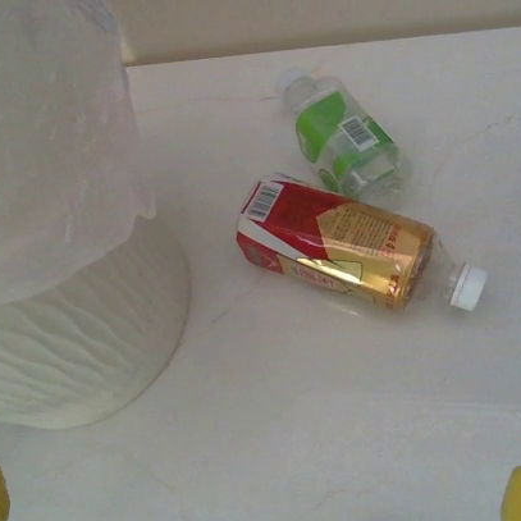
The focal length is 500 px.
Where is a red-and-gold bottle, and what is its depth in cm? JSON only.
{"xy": [339, 243], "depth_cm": 35.4}
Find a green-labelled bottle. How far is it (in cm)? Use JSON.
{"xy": [342, 135], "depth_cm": 39.7}
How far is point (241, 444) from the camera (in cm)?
37.7
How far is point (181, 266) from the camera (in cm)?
42.0
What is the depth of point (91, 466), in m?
0.40
